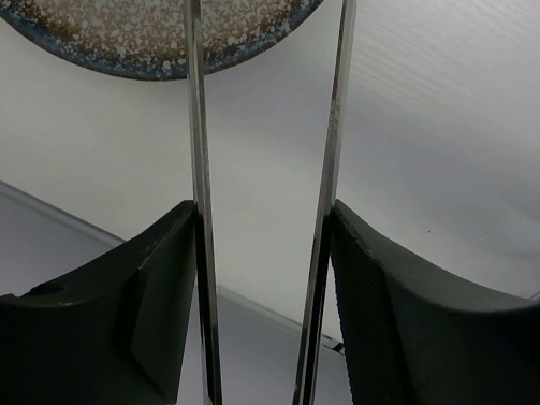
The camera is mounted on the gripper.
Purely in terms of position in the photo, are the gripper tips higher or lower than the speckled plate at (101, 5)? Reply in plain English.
In the photo, the gripper tips appear lower than the speckled plate at (101, 5).

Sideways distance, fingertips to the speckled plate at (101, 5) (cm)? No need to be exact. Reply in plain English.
To line the gripper up with the speckled plate at (101, 5), it needs to move 11 cm to the left.

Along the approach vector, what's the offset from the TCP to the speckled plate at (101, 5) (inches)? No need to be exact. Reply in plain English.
The fingertips would draw even with the speckled plate at (101, 5) after a forward move of 7 in.

